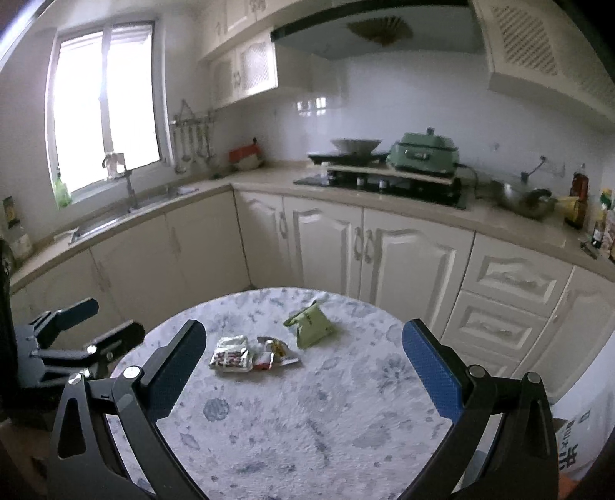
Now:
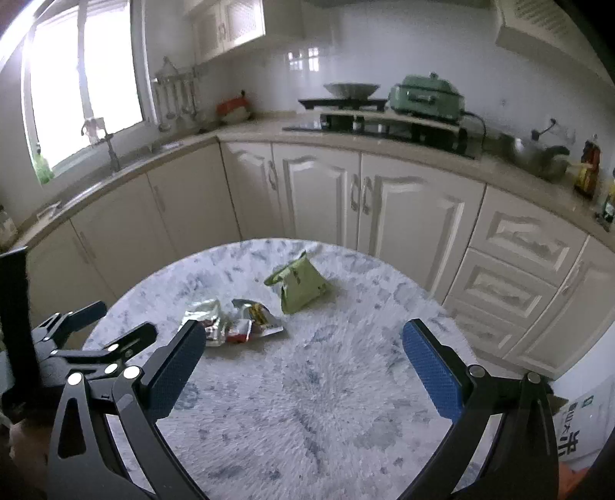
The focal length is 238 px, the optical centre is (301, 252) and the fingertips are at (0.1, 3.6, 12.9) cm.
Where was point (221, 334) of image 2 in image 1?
[249, 363]
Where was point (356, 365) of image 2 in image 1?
[354, 386]
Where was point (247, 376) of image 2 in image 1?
[269, 394]
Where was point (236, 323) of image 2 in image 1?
[261, 354]
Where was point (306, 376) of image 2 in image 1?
[316, 394]
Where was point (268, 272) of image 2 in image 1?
[285, 316]
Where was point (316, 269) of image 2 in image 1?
[324, 314]
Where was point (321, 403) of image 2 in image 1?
[327, 414]
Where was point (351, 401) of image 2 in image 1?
[350, 412]
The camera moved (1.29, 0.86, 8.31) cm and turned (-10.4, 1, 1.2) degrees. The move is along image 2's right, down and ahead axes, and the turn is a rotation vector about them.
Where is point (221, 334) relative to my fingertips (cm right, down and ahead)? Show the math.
In image 1: (249, 363)
Lens distortion: small
Corrected for the turn = (249, 363) rotated by (10.4, -1, -1.2) degrees = (250, 315)
Disparity in x = 250 - 221 = 29 px
Pixels from centre = 250 - 301 = -51 px
Depth = (focal length * move right - pixels from centre * move ahead) / disparity = (238 * 1.29 - (-51) * 8.31) / 29 = (307.02 - (-423.81)) / 29 = 730.83 / 29 = 25.2 cm
Right of the camera ≈ -9.2 cm
Down from the camera ≈ 9.5 cm
From the fingertips = (right, down, depth) - fingertips = (-9.2, 9.5, 25.2) - (0.1, 3.6, 12.9) = (-9.3, 5.9, 12.3) cm
Between the fingers? no
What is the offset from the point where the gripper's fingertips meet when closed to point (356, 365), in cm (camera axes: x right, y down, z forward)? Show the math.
In image 1: (354, 386)
Lens distortion: too large to triangulate
Depth by eye ≈ 22.0 cm
Right of the camera ≈ 5.6 cm
Down from the camera ≈ 11.6 cm
From the fingertips = (right, down, depth) - fingertips = (5.6, 11.6, 22.0) - (0.1, 3.6, 12.9) = (5.5, 8.0, 9.1) cm
Between the fingers? no
